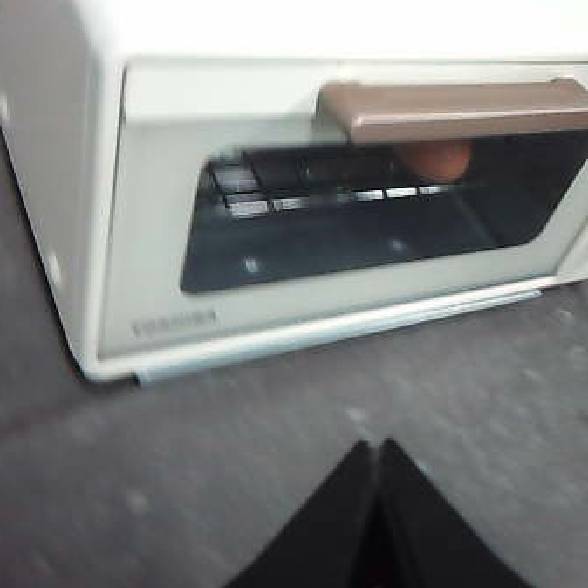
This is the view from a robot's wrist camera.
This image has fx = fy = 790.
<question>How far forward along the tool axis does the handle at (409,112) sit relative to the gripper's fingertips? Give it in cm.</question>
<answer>Still 20.0 cm.</answer>
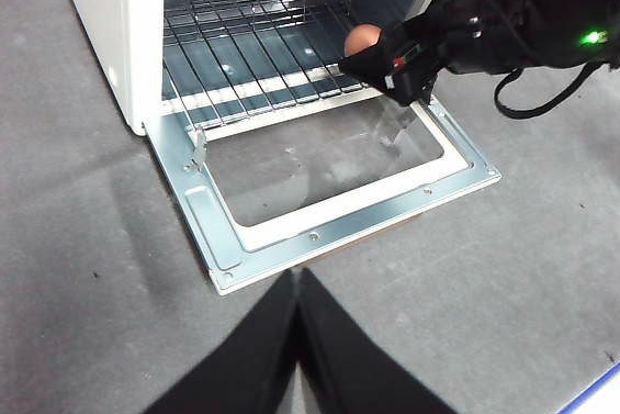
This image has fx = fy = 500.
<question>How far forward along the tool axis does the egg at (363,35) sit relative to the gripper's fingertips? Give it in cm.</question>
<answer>Still 38.5 cm.</answer>
